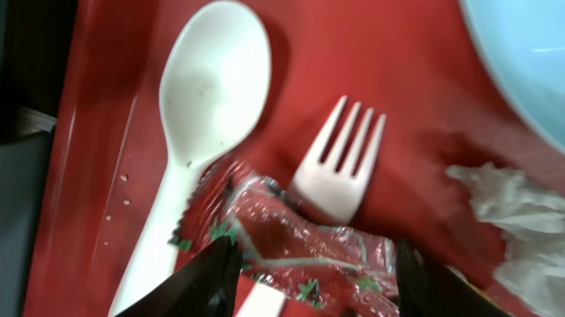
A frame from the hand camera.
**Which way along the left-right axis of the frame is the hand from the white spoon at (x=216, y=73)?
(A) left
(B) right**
(B)

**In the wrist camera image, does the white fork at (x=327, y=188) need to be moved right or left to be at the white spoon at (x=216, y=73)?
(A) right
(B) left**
(B)

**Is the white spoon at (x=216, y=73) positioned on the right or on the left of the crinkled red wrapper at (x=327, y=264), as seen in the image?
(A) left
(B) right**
(A)

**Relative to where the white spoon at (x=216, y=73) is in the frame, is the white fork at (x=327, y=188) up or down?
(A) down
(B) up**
(A)

